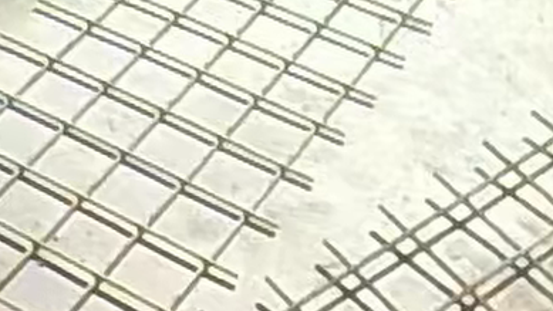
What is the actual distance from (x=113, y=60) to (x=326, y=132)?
187 millimetres

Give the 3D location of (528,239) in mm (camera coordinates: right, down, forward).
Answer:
(179, 61, 835)

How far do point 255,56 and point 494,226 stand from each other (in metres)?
0.245

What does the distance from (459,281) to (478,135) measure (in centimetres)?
14.7

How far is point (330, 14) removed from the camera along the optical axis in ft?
3.266

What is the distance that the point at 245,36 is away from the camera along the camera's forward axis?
96.5 centimetres

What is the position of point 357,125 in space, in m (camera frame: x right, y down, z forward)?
(0.063, -0.023, 0.904)

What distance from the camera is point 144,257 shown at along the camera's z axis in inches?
30.91

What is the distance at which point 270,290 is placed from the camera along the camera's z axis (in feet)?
2.541

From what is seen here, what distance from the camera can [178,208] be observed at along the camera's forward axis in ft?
2.707

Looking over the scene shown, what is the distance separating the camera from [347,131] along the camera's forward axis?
89.9cm

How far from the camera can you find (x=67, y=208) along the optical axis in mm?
812

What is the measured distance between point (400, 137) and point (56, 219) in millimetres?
280

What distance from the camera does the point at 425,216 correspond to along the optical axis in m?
0.843

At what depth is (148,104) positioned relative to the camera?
89.5cm

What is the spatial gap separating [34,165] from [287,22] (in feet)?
0.892

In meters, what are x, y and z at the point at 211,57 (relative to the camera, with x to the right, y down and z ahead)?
(-0.055, -0.082, 0.940)
